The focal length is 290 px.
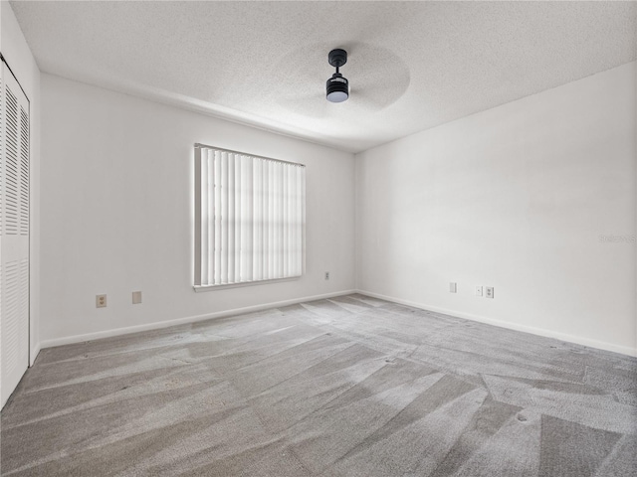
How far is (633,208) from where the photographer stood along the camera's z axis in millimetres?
2484

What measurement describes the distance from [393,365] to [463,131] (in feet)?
9.72

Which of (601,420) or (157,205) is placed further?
(157,205)

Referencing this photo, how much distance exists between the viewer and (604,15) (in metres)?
1.97

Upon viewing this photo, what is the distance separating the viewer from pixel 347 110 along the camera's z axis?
3402 millimetres

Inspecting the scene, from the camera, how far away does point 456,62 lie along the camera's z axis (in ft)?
8.12

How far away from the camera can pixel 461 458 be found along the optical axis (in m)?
1.34

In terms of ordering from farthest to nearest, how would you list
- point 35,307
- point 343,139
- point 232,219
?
point 343,139, point 232,219, point 35,307

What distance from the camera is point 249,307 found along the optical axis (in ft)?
12.7

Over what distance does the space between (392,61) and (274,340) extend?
2726mm

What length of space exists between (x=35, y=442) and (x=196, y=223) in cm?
233

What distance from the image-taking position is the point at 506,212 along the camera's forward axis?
3.27 meters

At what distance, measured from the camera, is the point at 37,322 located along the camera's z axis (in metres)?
2.52

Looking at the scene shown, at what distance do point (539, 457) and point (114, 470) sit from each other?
6.26ft

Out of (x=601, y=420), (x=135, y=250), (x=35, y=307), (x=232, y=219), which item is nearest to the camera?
(x=601, y=420)

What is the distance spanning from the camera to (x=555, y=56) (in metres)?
2.40

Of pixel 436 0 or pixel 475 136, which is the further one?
pixel 475 136

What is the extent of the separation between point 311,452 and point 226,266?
103 inches

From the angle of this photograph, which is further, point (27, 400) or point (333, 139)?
point (333, 139)

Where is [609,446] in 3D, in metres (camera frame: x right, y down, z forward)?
(1.42, 1.01, 1.42)

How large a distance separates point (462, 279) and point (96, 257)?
13.4 feet

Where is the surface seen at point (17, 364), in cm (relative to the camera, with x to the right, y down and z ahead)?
(-203, 85, 196)

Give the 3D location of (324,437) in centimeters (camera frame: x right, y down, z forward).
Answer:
(3, 101, 147)
